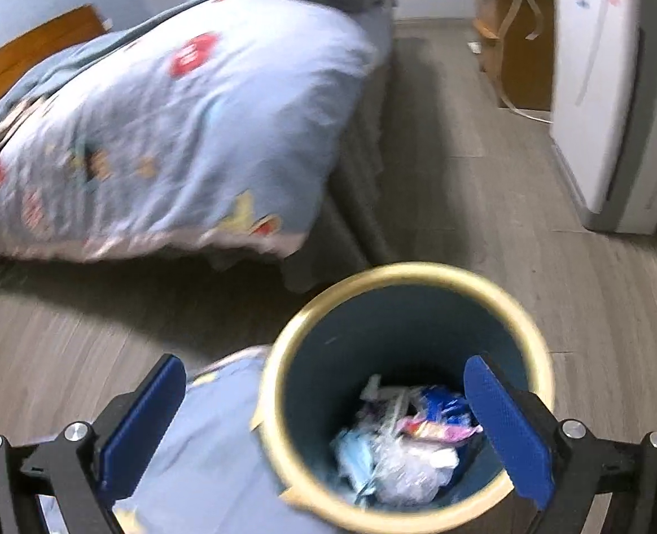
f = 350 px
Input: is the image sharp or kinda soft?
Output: It's a bit soft and blurry overall, with little fine detail.
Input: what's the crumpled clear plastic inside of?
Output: the trash bin
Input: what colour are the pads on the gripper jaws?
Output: dark blue
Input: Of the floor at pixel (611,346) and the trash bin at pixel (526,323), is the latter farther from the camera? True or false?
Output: False.
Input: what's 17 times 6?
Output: 102
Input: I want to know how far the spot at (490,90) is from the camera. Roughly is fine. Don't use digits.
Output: One hundred twenty centimetres.
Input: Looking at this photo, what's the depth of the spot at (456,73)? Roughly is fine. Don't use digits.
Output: One hundred thirty-seven centimetres.
